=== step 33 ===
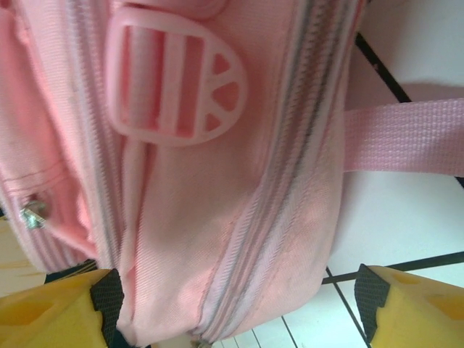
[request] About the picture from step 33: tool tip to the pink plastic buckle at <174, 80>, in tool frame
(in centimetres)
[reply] I'd say 1.8 cm left, 6.1 cm up and 1.6 cm forward.
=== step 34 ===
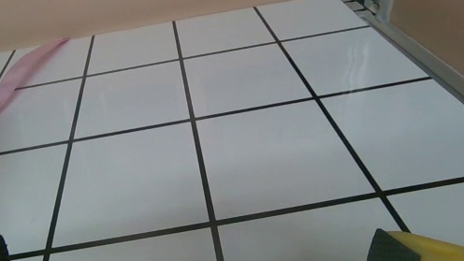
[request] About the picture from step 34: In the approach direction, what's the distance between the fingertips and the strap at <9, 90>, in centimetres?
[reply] 28.4 cm from the fingertips.
